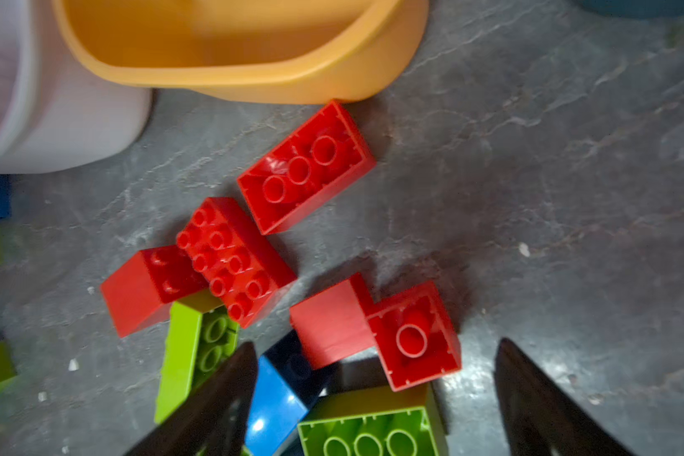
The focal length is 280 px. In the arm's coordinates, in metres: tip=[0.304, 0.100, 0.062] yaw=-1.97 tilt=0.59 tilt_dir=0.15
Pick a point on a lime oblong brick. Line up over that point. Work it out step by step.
Lime oblong brick: pixel (371, 428)
Where the gripper would land: (393, 320)
Offset right in the image ≈ -0.011 m
Offset up in the image ≈ -0.048 m
Image right, in the arm's axes = (cos(yaw), sin(yaw)) = (cos(-1.97), sin(-1.97)) = (-0.389, -0.921)
Image up, in the arm's axes = (-sin(yaw), cos(yaw)) = (0.921, -0.389)
Move = offset right · image right + offset up · image up = -0.011 · (-0.389, -0.921) + (-0.048) · (0.921, -0.389) = (-0.040, 0.029) m
New position = tip + move = (0.304, 0.100) + (-0.040, 0.029) = (0.264, 0.129) m
Length of the move = √((-0.040)² + 0.029²) = 0.049 m
Lined up to begin with (within 0.02 m)? 0.049 ≥ 0.02, so no
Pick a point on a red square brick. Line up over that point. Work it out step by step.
Red square brick: pixel (414, 339)
Where the gripper would land: (393, 320)
Offset right in the image ≈ 0.009 m
Offset up in the image ≈ -0.007 m
Image right, in the arm's axes = (cos(yaw), sin(yaw)) = (cos(-1.97), sin(-1.97)) = (-0.389, -0.921)
Image up, in the arm's axes = (-sin(yaw), cos(yaw)) = (0.921, -0.389)
Move = offset right · image right + offset up · image up = 0.009 · (-0.389, -0.921) + (-0.007) · (0.921, -0.389) = (-0.010, -0.006) m
New position = tip + move = (0.304, 0.100) + (-0.010, -0.006) = (0.294, 0.094) m
Length of the move = √((-0.010)² + (-0.006)²) = 0.012 m
Lined up to begin with (within 0.02 m)? 0.012 < 0.02, so yes
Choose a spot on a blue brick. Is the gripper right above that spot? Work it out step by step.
Blue brick: pixel (280, 398)
Where the gripper would land: (393, 320)
Offset right in the image ≈ -0.050 m
Offset up in the image ≈ -0.034 m
Image right, in the arm's axes = (cos(yaw), sin(yaw)) = (cos(-1.97), sin(-1.97)) = (-0.389, -0.921)
Image up, in the arm's axes = (-sin(yaw), cos(yaw)) = (0.921, -0.389)
Move = offset right · image right + offset up · image up = -0.050 · (-0.389, -0.921) + (-0.034) · (0.921, -0.389) = (-0.012, 0.059) m
New position = tip + move = (0.304, 0.100) + (-0.012, 0.059) = (0.292, 0.159) m
Length of the move = √((-0.012)² + 0.059²) = 0.060 m
Lined up (within 0.02 m)? 0.060 ≥ 0.02, so no
